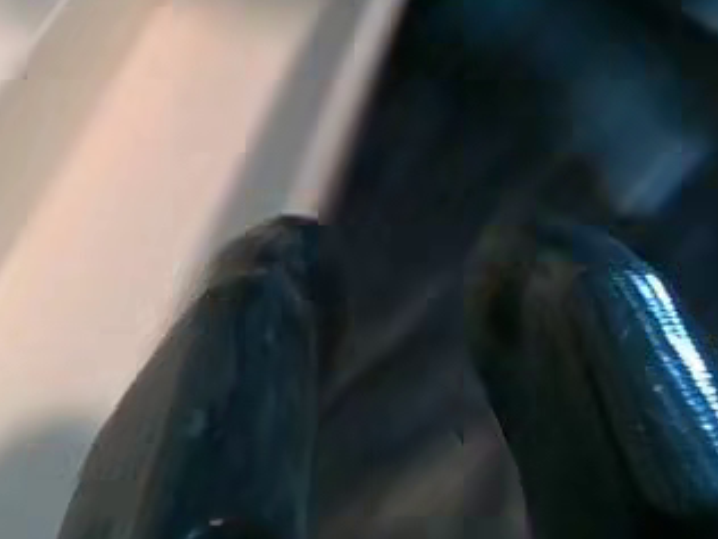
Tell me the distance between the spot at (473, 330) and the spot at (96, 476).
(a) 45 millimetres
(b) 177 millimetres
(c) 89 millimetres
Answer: a
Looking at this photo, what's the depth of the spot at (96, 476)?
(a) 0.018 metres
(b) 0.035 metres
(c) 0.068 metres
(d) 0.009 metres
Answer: c
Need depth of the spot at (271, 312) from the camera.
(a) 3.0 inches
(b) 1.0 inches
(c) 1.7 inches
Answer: a
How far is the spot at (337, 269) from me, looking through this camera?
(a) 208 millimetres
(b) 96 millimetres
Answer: b
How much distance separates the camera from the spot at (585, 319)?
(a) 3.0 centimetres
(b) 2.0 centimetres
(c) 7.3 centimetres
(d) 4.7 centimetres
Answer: c
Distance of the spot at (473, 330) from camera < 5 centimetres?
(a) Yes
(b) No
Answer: b
